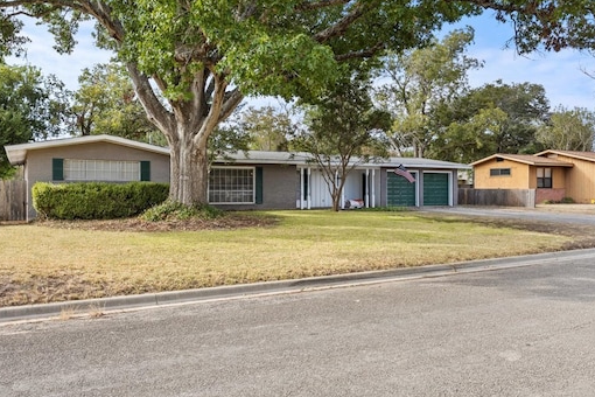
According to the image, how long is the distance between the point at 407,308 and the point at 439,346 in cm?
129

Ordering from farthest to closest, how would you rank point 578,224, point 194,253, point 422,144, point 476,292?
point 422,144, point 578,224, point 194,253, point 476,292

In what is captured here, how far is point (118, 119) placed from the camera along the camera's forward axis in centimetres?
2580

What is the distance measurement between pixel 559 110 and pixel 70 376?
52.1 m

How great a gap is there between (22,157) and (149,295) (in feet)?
45.8

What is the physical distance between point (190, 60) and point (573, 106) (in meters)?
45.5

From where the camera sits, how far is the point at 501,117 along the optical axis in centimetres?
3685

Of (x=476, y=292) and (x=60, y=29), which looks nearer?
(x=476, y=292)

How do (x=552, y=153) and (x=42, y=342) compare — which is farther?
(x=552, y=153)

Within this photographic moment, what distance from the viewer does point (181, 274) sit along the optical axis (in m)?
6.60

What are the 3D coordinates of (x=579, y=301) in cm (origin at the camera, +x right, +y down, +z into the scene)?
(338, 124, 580)

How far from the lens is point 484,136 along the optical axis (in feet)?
130

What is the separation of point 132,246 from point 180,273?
2.89 metres

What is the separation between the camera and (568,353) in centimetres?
400

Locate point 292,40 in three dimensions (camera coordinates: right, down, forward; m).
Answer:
(-0.10, -2.98, 8.69)

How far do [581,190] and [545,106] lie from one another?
67.5 feet

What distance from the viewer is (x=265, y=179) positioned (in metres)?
21.6

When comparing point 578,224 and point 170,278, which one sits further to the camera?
point 578,224

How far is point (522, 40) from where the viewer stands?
1321cm

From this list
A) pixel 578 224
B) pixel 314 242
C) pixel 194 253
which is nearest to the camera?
pixel 194 253

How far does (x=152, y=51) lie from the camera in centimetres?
938

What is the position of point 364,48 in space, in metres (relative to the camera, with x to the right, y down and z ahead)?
(2.09, -4.70, 14.57)

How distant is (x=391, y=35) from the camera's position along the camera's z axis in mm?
14169
